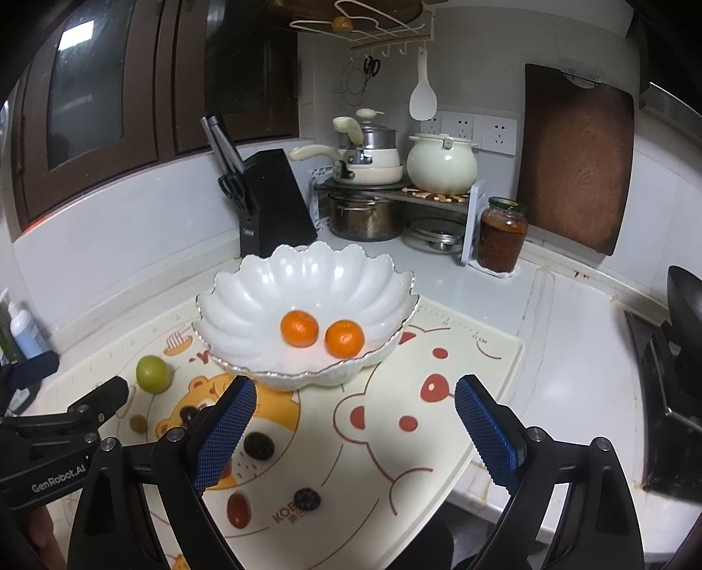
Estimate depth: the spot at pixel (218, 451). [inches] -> 2.8 inches from the camera.
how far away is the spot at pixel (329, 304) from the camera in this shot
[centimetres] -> 41.3 centimetres or so.
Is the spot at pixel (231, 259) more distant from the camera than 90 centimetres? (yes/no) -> no
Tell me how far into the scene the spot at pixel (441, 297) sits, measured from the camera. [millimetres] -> It's about 444 millimetres away.
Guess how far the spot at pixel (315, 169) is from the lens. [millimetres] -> It's roughly 615 millimetres from the lens.
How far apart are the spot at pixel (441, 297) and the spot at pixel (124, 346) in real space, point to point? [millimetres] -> roughly 553 millimetres
